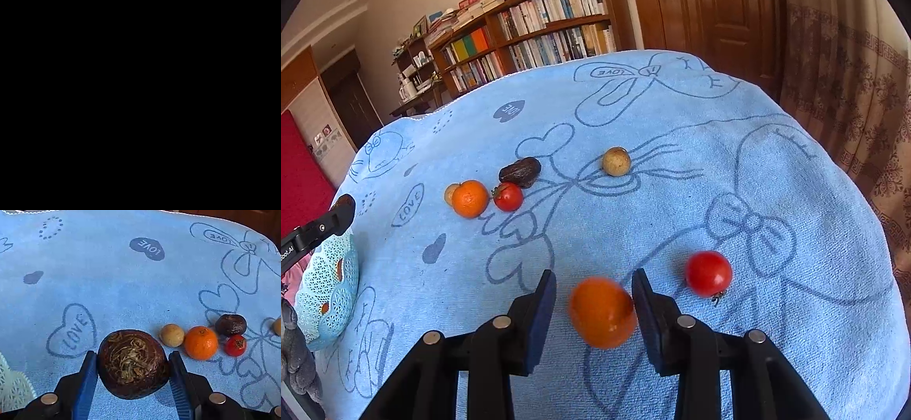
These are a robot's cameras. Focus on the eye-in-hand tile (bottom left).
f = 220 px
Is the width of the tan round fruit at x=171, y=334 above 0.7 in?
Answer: yes
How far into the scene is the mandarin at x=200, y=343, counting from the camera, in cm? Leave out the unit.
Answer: 22.5
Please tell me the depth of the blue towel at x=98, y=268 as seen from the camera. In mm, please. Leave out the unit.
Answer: 344
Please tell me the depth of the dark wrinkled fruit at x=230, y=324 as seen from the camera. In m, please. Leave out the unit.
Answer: 0.253
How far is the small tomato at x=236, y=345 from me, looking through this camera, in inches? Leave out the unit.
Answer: 9.2
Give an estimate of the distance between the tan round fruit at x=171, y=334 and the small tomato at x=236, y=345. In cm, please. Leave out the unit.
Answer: 7.9
